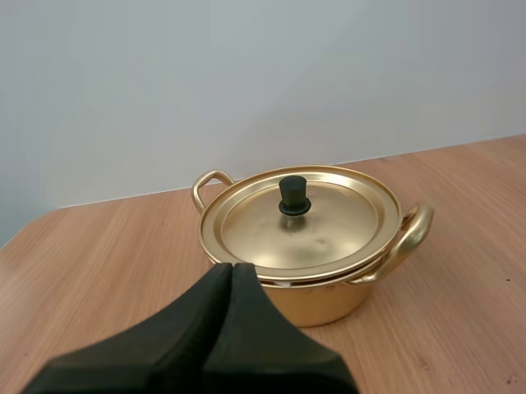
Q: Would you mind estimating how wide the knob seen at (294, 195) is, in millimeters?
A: 19 mm.
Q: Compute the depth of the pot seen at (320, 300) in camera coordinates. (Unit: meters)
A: 0.219 m.
